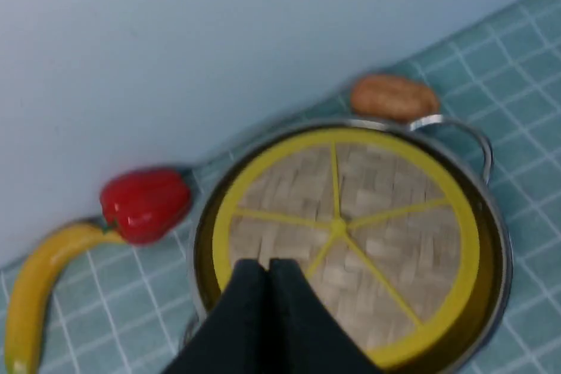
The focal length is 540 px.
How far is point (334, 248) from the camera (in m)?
0.430
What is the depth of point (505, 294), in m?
0.434
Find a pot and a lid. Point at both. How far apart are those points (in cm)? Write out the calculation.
Pot: at (452, 333), depth ≈ 40.8 cm
Lid: at (343, 202), depth ≈ 44.1 cm
Gap across the image ≈ 12.3 cm
Depth gap = 44.1 - 40.8 = 3.3 cm
Straight-line distance = sqrt(gap across the image^2 + depth gap^2) = sqrt(12.3^2 + 3.3^2) = 12.7 cm
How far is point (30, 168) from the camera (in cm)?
48.6
